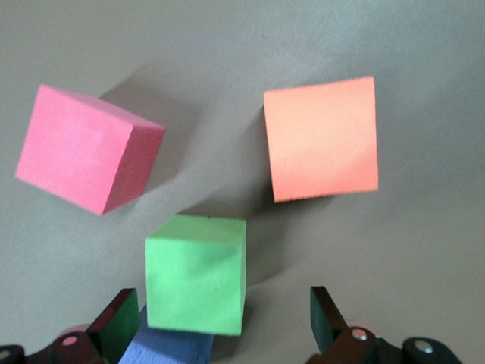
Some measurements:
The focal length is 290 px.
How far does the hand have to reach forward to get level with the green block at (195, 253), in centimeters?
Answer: 1.5 centimeters
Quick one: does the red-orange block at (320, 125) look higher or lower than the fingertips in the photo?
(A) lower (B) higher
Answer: (B) higher
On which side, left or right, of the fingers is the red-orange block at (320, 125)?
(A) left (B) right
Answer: (B) right
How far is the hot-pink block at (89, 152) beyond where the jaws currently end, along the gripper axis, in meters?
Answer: 0.017 meters
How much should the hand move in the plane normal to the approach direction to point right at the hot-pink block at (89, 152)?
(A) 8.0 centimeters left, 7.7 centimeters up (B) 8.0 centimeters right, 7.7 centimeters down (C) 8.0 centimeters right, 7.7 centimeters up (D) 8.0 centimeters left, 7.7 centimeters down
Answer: (A) 8.0 centimeters left, 7.7 centimeters up
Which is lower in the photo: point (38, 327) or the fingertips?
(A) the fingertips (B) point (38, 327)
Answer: (B) point (38, 327)
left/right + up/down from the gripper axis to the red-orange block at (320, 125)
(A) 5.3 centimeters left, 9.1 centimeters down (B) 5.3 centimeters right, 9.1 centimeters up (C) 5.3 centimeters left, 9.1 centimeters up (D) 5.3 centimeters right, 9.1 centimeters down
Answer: (B) 5.3 centimeters right, 9.1 centimeters up
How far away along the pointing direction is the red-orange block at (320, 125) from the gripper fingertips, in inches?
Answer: 0.3 inches
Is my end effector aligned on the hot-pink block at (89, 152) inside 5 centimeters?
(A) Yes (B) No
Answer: (B) No
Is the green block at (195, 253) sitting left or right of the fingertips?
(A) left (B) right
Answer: (A) left
